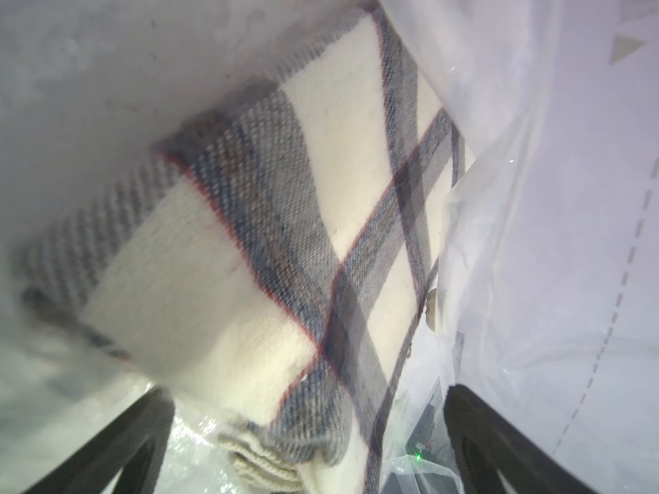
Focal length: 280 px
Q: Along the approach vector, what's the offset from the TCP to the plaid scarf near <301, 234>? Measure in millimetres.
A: 43 millimetres or so.
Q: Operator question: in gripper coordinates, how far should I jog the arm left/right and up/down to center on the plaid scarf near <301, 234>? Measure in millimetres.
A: The gripper should go 6 millimetres to the left and 39 millimetres up.
